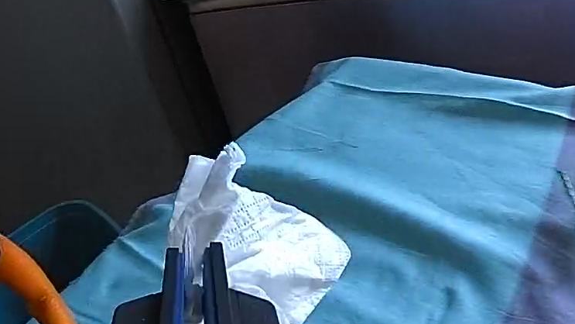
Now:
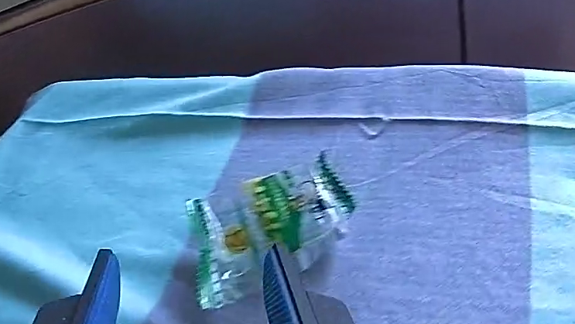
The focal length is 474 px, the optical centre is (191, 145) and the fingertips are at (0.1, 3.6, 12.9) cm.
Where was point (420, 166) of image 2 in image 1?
out of view
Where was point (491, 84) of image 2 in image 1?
out of view
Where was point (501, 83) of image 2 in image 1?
out of view
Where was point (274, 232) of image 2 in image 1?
out of view
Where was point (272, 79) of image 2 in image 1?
out of view
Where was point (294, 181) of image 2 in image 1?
out of view
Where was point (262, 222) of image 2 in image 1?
out of view
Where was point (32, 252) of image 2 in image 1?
[388, 195]
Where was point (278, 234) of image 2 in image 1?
out of view
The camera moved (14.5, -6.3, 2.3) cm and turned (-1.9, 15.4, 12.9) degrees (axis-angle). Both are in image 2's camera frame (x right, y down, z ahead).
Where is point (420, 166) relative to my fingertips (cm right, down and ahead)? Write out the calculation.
Same point in image 1: out of view, so can't triangulate
Estimated depth ≈ 22.2 cm
Right of the camera ≈ 11.7 cm
Down from the camera ≈ 1.1 cm
From the fingertips = (right, down, depth) - fingertips = (11.7, 1.1, 22.2) - (0.1, 3.6, 12.9) = (11.6, -2.5, 9.3) cm
Between the fingers? no
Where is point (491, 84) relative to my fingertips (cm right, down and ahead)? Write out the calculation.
Same point in image 1: out of view, so can't triangulate
Estimated depth ≈ 23.0 cm
Right of the camera ≈ 17.1 cm
Down from the camera ≈ -3.5 cm
From the fingertips = (right, down, depth) - fingertips = (17.1, -3.5, 23.0) - (0.1, 3.6, 12.9) = (17.0, -7.1, 10.1) cm
Between the fingers? no
